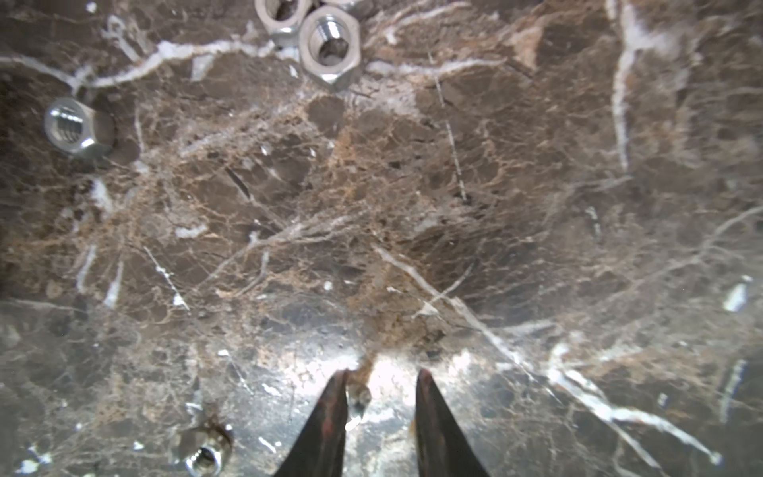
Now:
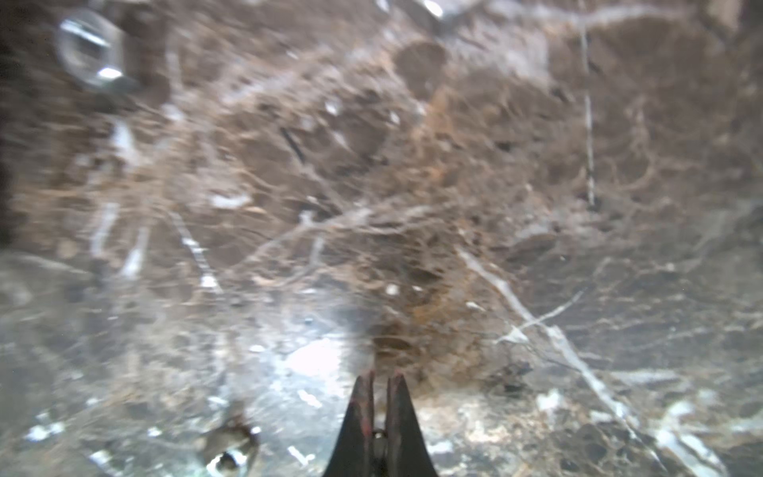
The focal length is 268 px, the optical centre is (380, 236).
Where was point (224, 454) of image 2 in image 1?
[200, 451]
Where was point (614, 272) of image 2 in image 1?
[491, 249]
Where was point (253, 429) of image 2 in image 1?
[226, 427]
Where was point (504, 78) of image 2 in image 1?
[387, 117]
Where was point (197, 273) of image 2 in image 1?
[168, 295]
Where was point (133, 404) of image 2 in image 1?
[118, 422]
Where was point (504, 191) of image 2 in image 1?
[401, 198]
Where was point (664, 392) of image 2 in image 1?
[546, 338]
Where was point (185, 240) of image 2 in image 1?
[157, 268]
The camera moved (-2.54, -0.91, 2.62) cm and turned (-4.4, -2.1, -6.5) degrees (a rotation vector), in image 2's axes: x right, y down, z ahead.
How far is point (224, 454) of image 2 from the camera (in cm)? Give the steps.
In image 1: (200, 451)
Lens distortion: small, but non-square pixels can throw off triangulation
Depth by eye ≈ 11.5 cm
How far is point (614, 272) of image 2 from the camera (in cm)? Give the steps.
In image 1: (491, 249)
Lens distortion: small
Corrected for the turn = (491, 249) rotated by (4.4, 2.1, 6.5) degrees = (501, 242)
Shift in x = 501 − 614 = -113 px
Pixels from centre = 501 − 380 = 121 px
Depth = (focal length × move right − pixels from centre × move ahead) / shift = (268 × (-2.54) − 121 × 2.62) / (-113) = (-680.72 − 317.02) / (-113) = -997.74 / (-113) = 8.8 cm
